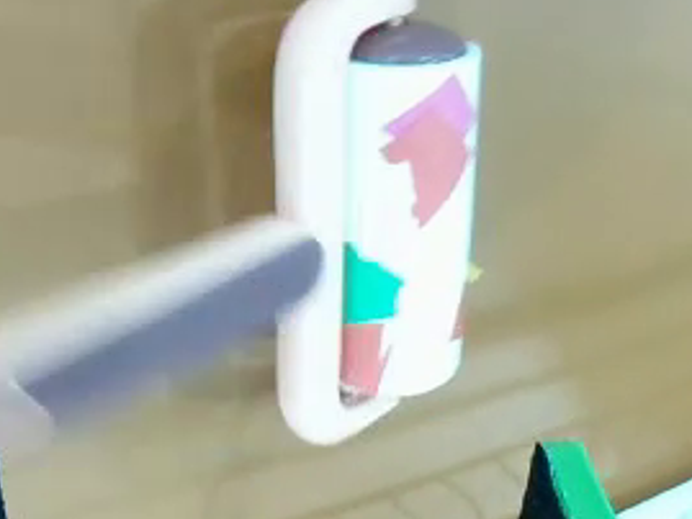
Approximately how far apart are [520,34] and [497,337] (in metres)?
0.11

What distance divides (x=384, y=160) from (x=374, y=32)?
0.03 metres

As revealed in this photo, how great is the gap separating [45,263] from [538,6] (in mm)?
173

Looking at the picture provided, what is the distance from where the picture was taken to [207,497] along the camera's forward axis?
1.052 ft

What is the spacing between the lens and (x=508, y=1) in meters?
0.28

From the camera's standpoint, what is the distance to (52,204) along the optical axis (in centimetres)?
25.4

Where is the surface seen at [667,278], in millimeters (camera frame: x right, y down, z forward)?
(131, 9, 365)

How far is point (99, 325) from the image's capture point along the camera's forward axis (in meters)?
0.21

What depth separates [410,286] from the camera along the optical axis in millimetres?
253

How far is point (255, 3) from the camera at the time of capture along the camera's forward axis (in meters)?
0.25

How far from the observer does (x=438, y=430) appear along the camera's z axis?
349 millimetres

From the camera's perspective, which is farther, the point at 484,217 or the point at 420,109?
the point at 484,217

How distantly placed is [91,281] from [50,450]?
0.205 feet

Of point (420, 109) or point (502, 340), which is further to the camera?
point (502, 340)

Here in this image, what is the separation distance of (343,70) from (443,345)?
8.9cm

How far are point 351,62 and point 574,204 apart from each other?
0.13m

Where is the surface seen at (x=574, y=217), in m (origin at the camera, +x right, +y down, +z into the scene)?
(0.083, -0.015, 0.331)

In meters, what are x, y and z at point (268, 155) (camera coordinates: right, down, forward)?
(-0.023, -0.031, 0.275)

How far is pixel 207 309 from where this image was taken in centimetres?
22.2

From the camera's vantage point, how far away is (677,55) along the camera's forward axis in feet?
1.05
